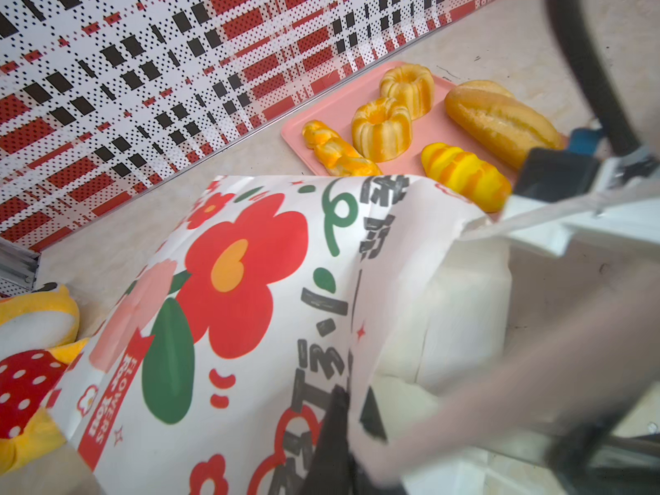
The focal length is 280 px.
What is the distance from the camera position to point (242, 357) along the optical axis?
0.126m

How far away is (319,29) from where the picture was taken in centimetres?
53.0

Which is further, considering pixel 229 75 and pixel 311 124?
pixel 229 75

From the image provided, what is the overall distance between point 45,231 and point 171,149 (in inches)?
9.83

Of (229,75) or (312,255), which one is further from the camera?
(229,75)

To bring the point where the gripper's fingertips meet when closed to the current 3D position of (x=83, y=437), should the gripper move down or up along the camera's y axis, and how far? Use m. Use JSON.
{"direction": "down", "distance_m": 0.035}

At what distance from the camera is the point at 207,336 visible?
138 mm

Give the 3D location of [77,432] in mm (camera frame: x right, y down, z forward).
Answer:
(-123, 85, 147)

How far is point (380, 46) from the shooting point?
59.9 cm

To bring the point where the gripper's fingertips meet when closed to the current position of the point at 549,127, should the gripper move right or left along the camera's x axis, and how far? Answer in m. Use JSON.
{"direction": "right", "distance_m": 0.236}

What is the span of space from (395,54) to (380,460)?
67.0 centimetres

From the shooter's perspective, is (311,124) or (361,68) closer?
(311,124)

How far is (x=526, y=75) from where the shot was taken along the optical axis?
1.363ft

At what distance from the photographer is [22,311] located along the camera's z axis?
0.327m

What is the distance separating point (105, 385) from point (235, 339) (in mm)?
80

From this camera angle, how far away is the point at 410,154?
0.388 metres

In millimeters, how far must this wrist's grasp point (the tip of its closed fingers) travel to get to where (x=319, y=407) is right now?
16

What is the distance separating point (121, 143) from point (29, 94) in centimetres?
10.9

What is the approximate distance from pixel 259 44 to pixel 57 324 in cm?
48.4

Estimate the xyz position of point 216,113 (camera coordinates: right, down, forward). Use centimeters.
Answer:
(-21.2, -23.7, 54.2)

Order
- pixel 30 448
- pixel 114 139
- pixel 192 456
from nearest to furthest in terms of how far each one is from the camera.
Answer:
1. pixel 192 456
2. pixel 30 448
3. pixel 114 139

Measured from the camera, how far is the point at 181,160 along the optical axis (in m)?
0.565

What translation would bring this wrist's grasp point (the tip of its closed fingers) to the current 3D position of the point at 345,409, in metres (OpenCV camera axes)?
(-0.002, -0.007, -0.015)

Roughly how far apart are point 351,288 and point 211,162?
0.483 meters

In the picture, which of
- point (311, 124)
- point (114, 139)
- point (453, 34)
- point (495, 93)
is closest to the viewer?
point (495, 93)

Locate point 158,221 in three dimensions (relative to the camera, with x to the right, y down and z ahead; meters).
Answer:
(-0.273, -0.039, 0.468)

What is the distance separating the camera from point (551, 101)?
37.3 cm
